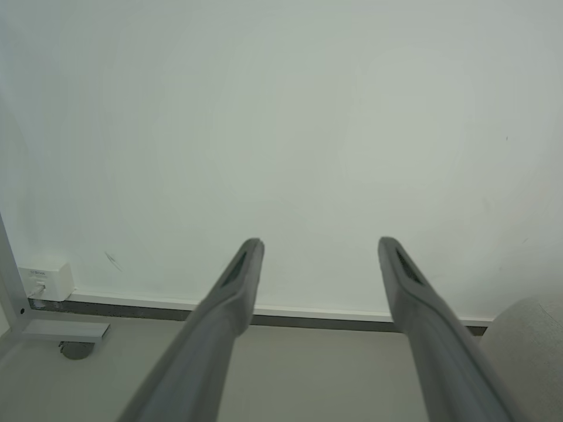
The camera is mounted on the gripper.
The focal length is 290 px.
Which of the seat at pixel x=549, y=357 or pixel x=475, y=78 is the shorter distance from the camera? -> That would be the seat at pixel x=549, y=357.
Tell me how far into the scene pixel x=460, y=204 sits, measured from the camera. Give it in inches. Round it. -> The camera is 26 in from pixel x=460, y=204.
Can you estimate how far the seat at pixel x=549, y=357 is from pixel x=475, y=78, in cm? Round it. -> approx 55 cm
